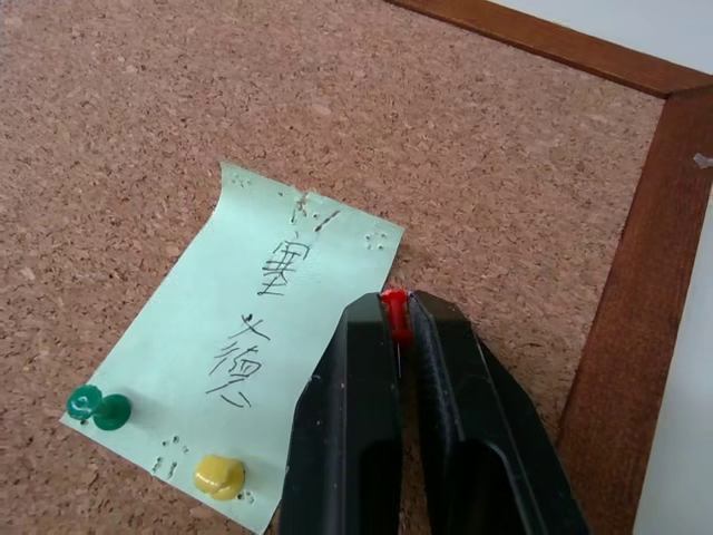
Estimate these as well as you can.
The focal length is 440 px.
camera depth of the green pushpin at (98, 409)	0.086 m
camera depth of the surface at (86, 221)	0.117 m
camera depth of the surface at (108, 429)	0.093 m
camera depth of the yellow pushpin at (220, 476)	0.086 m
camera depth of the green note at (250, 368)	0.099 m
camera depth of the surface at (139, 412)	0.095 m
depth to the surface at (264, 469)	0.089 m
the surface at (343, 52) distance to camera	0.152 m
